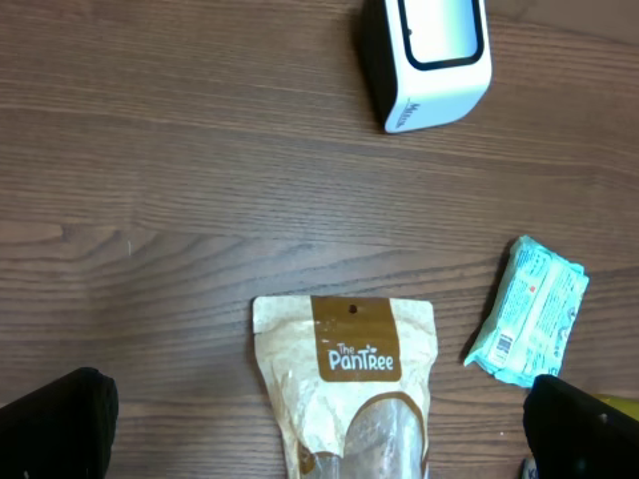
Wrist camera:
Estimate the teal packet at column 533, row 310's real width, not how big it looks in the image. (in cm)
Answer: 7.3 centimetres
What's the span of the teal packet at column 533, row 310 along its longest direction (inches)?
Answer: 4.7 inches
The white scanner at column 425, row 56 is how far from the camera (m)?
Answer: 0.333 metres
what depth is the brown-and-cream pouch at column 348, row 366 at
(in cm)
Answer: 31.0 centimetres
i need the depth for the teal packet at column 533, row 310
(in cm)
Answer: 36.5 centimetres
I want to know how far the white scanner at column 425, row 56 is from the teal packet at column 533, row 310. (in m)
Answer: 0.227 metres
